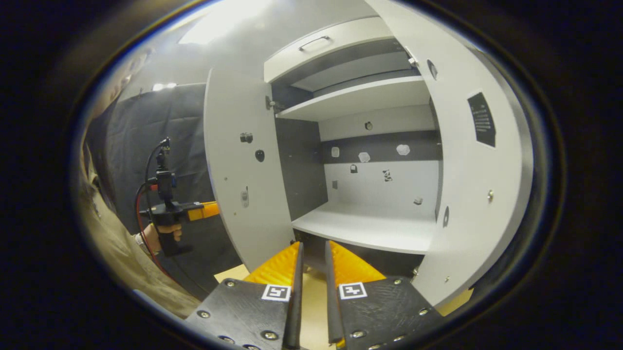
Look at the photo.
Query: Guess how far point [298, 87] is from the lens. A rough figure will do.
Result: About 47 cm from the camera.
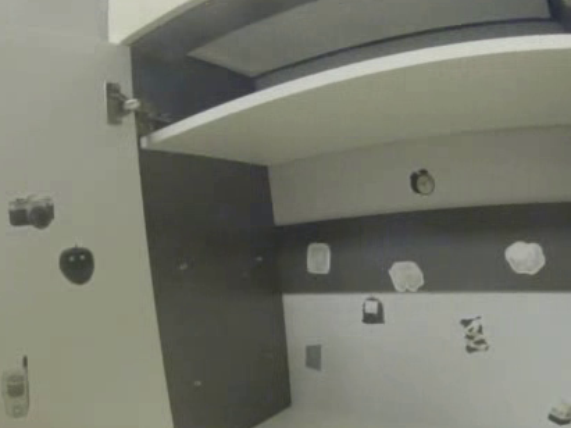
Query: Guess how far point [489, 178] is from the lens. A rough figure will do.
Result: About 41 cm from the camera.
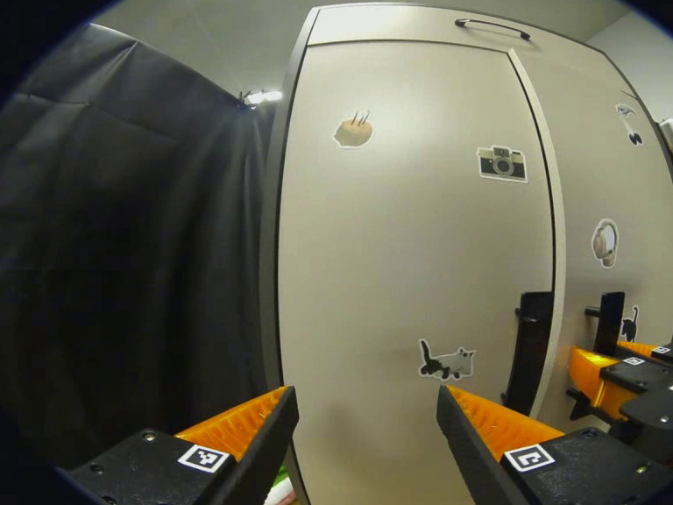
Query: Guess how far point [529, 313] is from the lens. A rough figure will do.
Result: About 17 cm from the camera.
